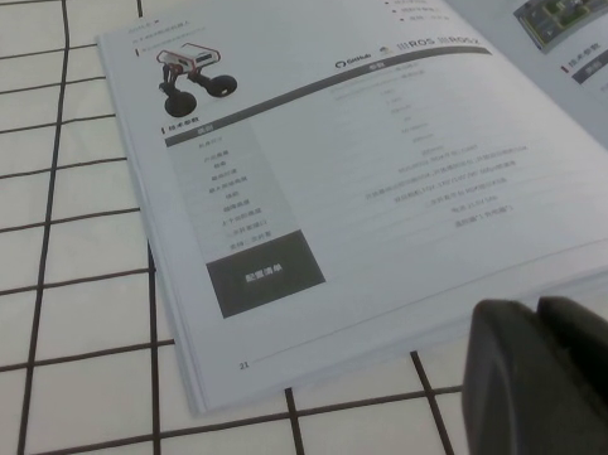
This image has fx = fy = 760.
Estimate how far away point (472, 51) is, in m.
0.425
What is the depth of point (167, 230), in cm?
35.2
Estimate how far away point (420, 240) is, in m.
0.323
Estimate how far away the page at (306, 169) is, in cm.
38.4
